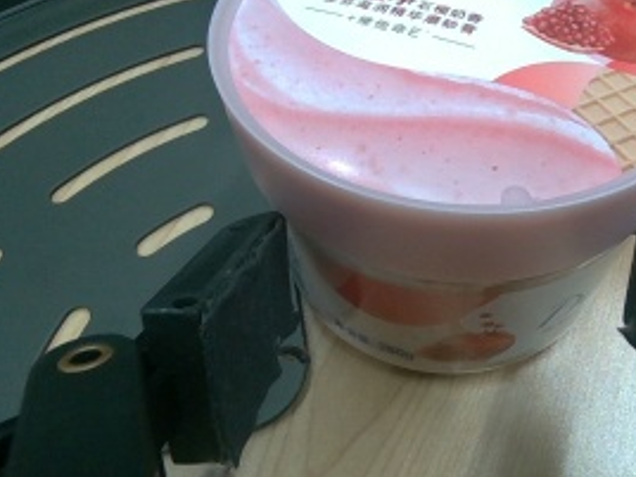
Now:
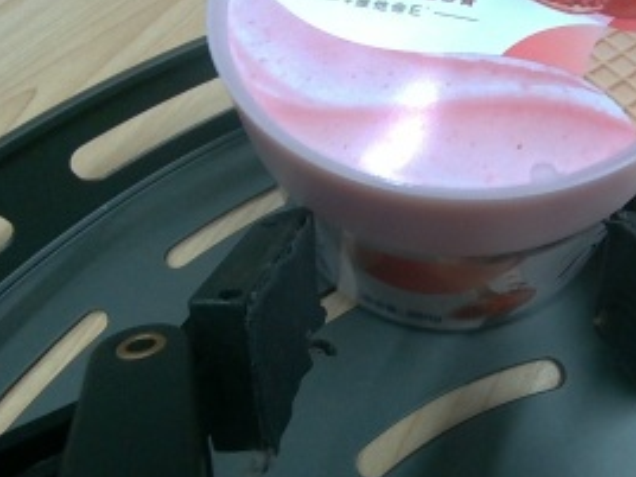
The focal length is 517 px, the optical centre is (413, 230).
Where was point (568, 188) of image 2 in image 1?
moved
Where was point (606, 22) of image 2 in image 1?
moved
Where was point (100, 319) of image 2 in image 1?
out of view
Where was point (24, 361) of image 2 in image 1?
out of view
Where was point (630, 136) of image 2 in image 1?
moved
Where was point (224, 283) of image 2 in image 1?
on the gripper
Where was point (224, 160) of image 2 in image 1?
out of view
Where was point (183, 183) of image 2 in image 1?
out of view
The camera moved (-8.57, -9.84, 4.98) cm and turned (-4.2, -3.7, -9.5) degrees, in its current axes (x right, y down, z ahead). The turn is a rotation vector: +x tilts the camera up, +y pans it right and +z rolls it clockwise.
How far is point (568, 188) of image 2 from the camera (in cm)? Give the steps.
Same point in image 1: it moved, so can't triangulate
Depth by eye ≈ 8.1 cm
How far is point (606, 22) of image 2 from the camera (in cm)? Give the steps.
Same point in image 1: it moved, so can't triangulate
Depth by eye ≈ 9.4 cm
